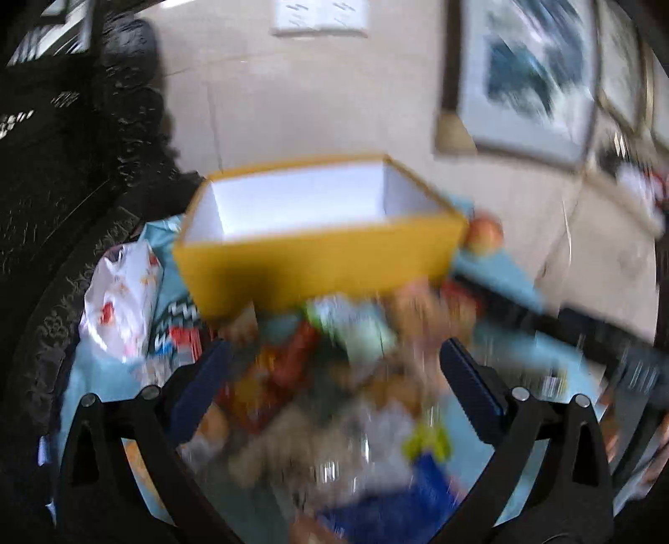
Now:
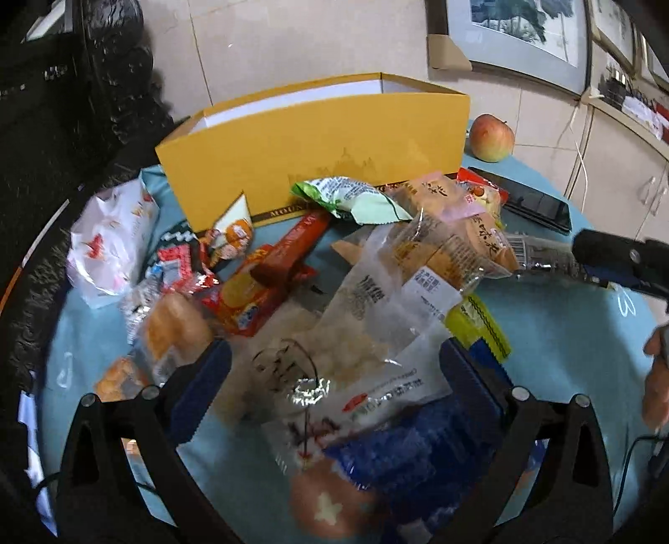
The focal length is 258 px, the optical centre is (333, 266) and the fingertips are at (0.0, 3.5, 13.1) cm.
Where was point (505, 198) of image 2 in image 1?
[480, 313]
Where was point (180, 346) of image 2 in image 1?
[207, 436]
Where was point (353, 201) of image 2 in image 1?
[348, 338]
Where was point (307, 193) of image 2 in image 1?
[311, 320]
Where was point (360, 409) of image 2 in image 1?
[340, 493]
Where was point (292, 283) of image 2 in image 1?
[294, 390]
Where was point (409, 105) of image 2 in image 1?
[407, 233]
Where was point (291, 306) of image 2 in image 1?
[294, 410]
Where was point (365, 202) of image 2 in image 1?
[357, 339]
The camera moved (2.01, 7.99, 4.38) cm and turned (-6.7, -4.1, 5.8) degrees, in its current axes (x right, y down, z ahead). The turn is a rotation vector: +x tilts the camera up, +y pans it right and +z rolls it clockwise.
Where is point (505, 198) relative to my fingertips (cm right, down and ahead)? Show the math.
Same point in image 1: (480, 313)
Lens distortion: too large to triangulate
Depth ≈ 23.6 cm
Right of the camera ≈ 19.4 cm
Down from the camera ≈ -7.6 cm
Offset = (right, down, depth) - fingertips = (19.4, -7.6, 23.6) - (0.0, 3.5, 13.1) = (19.4, -11.1, 10.5) cm
Between the fingers? no
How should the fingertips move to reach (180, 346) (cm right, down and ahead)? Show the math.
Same point in image 1: (207, 436)
Lens distortion: too large to triangulate
Depth ≈ 14.1 cm
Right of the camera ≈ -10.0 cm
Down from the camera ≈ 5.2 cm
Offset = (right, down, depth) - fingertips = (-10.0, 5.2, 14.1) - (0.0, 3.5, 13.1) = (-10.0, 1.7, 1.0) cm
Between the fingers? no
